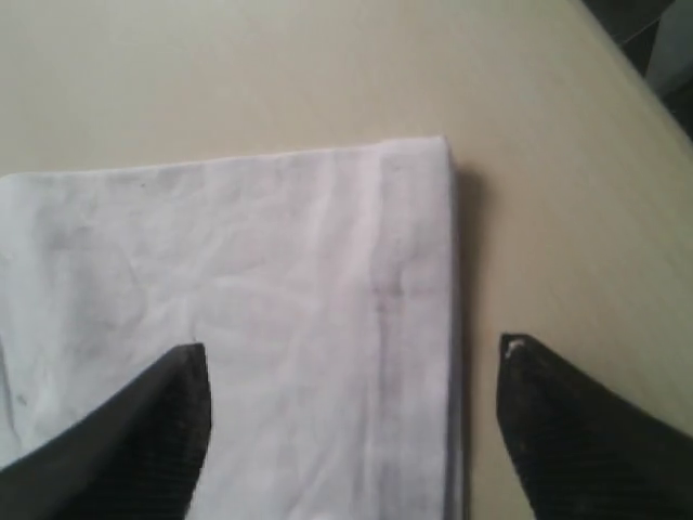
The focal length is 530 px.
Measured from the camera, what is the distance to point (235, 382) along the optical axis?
16.2cm

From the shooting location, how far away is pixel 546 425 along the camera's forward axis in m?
0.094

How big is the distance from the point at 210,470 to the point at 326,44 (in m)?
0.132

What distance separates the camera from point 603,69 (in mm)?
120

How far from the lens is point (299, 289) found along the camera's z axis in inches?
6.04

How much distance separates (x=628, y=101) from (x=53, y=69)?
194 millimetres

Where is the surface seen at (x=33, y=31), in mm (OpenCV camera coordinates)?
(-120, -79, 208)

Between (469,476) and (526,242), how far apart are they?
0.194 feet

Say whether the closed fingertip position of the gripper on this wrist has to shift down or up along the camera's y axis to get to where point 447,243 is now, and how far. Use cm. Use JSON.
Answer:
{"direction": "up", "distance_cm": 3.0}

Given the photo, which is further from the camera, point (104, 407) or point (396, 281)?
point (396, 281)

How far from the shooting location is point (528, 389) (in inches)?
3.98

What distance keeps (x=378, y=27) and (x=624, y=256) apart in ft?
0.277

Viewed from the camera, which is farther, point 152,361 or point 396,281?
point 152,361

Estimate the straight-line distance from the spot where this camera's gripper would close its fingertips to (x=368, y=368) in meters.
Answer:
0.024

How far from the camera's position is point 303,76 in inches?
6.11

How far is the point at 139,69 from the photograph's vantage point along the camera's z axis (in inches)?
7.22

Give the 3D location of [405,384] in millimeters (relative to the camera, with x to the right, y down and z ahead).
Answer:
(16, 38, 139)

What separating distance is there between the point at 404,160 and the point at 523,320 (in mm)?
49

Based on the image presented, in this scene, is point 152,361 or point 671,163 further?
point 152,361

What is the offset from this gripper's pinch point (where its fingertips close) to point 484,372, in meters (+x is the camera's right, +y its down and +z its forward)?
(0.032, 0.001, 0.010)

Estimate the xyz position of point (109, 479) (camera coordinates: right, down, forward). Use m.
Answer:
(-0.032, 0.034, 0.074)

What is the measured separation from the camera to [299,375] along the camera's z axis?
0.500 feet

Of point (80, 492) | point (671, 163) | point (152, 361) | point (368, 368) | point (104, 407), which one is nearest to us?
point (80, 492)

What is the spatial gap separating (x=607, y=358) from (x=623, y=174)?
4.0cm

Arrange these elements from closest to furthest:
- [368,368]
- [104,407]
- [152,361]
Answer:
[104,407] → [368,368] → [152,361]

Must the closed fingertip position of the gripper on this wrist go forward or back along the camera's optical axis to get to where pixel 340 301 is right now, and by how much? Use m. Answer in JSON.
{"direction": "forward", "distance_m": 0.028}

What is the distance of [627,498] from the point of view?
69 mm
